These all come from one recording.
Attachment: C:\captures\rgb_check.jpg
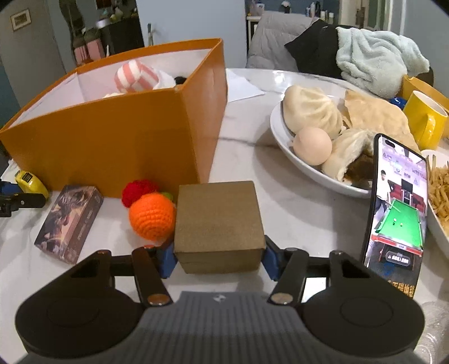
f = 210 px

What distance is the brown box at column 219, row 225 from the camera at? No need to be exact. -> roughly 5 inches
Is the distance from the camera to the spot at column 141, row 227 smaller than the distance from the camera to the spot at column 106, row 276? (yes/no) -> no
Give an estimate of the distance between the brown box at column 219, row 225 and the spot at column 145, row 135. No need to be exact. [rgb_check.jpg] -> roughly 3 inches
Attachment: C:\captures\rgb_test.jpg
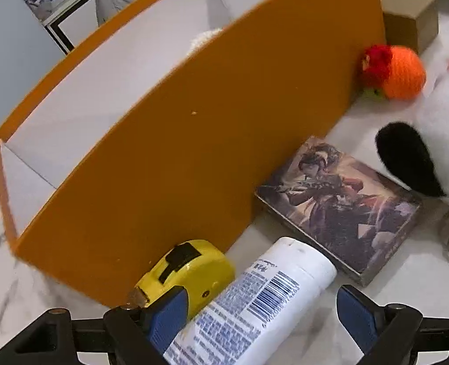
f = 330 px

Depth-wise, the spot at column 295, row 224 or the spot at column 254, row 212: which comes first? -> the spot at column 295, row 224
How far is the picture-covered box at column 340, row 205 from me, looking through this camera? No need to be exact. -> roughly 7 inches
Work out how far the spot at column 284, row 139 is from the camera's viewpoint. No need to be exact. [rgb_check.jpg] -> roughly 9 inches
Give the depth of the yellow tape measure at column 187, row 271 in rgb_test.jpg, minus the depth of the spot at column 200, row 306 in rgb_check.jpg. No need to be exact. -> 4 inches
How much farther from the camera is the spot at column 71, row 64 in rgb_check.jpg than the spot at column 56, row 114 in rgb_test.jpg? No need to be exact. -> 58 inches
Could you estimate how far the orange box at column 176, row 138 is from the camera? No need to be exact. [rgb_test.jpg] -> roughly 6 inches
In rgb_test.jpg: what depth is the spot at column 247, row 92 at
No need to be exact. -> roughly 7 inches
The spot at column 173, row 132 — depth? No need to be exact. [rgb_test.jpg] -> roughly 6 inches
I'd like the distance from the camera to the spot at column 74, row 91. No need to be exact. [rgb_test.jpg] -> roughly 12 inches
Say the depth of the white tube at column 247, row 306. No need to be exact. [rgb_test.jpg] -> roughly 6 inches
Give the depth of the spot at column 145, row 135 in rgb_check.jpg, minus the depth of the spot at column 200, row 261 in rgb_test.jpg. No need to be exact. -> -1 inch
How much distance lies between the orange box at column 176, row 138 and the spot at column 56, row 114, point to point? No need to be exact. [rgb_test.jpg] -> roughly 8 inches
